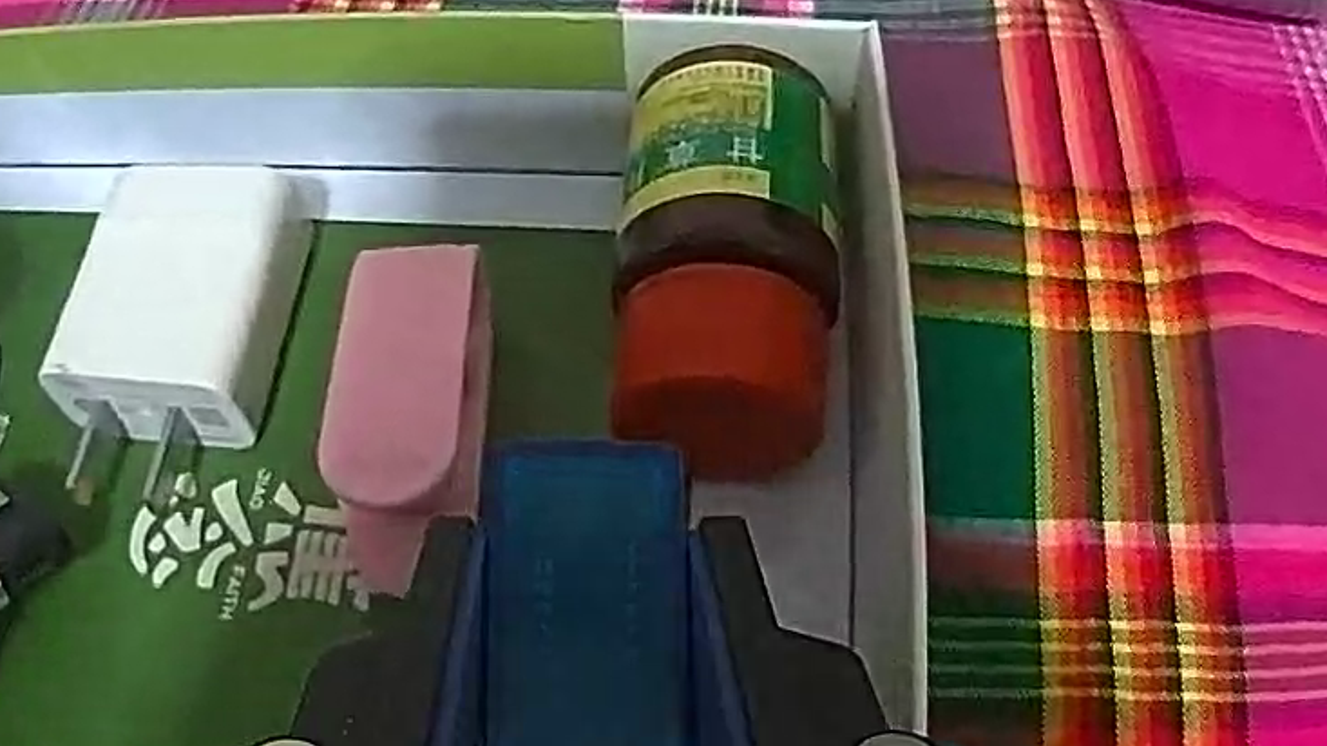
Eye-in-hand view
<question>From the camera's perspective, is 'to the right of the pink clip' a wrong description of where the brown bottle seen at (728, 250) is?</question>
<answer>no</answer>
<question>Sweeping the brown bottle seen at (728, 250) farther from the pink clip: fingers go on which side of the brown bottle seen at (728, 250), right or left, in the camera view?</question>
<answer>left</answer>
